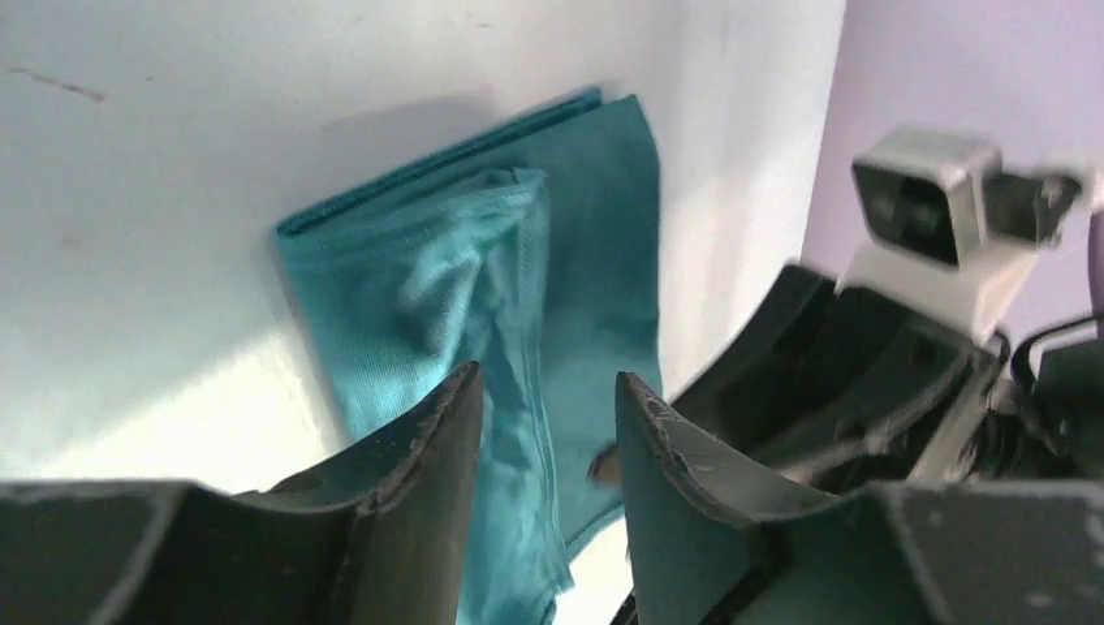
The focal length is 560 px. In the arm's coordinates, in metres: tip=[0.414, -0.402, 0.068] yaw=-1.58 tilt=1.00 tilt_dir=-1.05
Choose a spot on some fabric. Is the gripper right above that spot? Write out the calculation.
Fabric: at (477, 259)
Going straight down, the gripper lands at: (458, 346)
Offset right in the picture ~ 0.011 m
Offset up in the picture ~ 0.023 m
Picture right, in the arm's axes = (cos(yaw), sin(yaw)) = (cos(-1.58), sin(-1.58)) = (-0.009, -1.000)
Picture up, in the arm's axes = (-sin(yaw), cos(yaw)) = (1.000, -0.009)
Move = offset right * picture right + offset up * picture up = 0.011 * (-0.009, -1.000) + 0.023 * (1.000, -0.009) = (0.023, -0.011) m
Goal = tip + move = (0.414, -0.402) + (0.023, -0.011) = (0.437, -0.413) m
Distance to move = sqrt(0.023**2 + (-0.011)**2) = 0.025 m
Lined up (within 0.02 m)? 0.025 >= 0.02, so no
